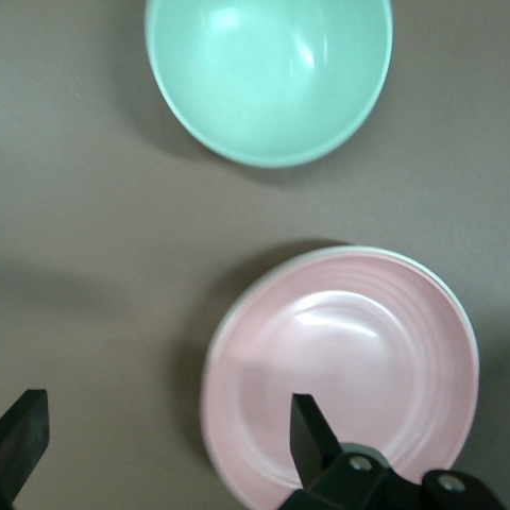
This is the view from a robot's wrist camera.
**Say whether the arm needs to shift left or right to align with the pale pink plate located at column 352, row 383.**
right

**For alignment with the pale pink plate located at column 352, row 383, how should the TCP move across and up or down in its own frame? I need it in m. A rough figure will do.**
right 0.12 metres / down 0.04 metres

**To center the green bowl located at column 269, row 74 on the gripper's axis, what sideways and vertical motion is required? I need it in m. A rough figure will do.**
right 0.06 metres / up 0.17 metres

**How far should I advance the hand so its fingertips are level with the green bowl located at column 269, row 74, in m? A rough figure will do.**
0.11 metres

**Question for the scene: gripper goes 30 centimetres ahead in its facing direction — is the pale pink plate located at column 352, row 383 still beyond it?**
no

